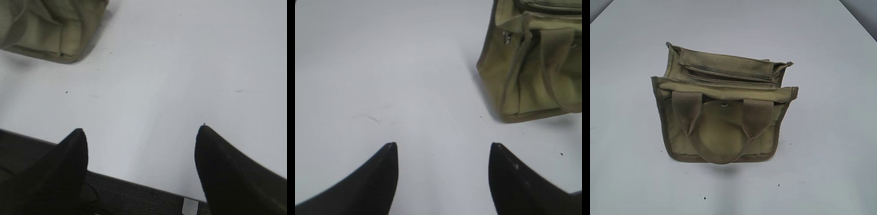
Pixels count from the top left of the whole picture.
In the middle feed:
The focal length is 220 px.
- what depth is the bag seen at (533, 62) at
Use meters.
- Roughly 0.343 m from the viewpoint.
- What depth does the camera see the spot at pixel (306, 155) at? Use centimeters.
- Depth: 38.2 cm.
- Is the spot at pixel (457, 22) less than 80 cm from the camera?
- yes
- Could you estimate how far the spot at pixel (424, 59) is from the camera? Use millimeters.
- The camera is 544 mm from the spot at pixel (424, 59).
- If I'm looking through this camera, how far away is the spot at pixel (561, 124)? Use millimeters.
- I'd estimate 411 mm.
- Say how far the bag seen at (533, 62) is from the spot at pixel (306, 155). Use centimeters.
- Straight line: 40.4 cm.
